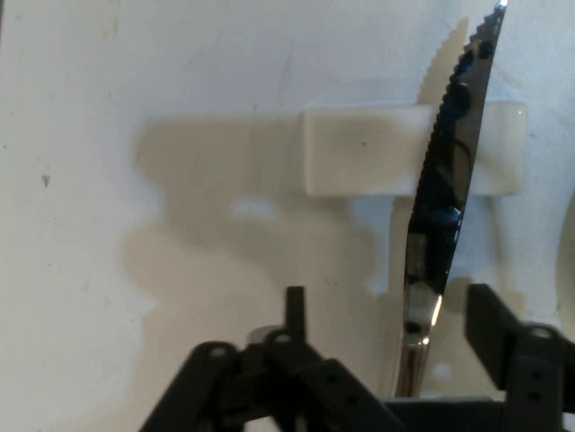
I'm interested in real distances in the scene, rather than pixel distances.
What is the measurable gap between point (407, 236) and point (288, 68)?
0.08 m

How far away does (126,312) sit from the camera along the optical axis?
229mm

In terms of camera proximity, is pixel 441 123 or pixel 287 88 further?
pixel 287 88

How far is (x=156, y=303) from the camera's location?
0.23 meters

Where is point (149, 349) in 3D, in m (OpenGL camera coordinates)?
(-0.058, -0.057, -0.230)

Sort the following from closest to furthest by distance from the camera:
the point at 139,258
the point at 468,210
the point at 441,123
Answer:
the point at 441,123 → the point at 468,210 → the point at 139,258

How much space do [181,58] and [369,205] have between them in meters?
0.09

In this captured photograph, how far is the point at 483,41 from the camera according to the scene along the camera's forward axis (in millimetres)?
184

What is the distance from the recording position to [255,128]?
208mm

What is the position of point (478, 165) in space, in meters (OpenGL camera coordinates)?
(0.064, 0.017, -0.185)

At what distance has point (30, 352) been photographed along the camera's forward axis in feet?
0.78

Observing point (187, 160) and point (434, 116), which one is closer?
point (434, 116)

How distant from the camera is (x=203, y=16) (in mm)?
203

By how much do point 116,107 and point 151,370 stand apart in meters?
0.11

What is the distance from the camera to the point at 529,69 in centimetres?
19.1

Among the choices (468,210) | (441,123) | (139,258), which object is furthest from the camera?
(139,258)

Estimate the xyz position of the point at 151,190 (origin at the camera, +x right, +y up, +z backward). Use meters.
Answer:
(-0.055, 0.010, -0.218)

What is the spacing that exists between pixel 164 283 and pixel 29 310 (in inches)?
2.43

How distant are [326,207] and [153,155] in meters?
0.07

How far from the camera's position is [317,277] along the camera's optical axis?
8.47 inches

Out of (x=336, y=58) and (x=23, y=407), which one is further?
(x=23, y=407)

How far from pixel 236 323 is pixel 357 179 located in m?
0.08

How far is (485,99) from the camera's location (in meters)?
0.20
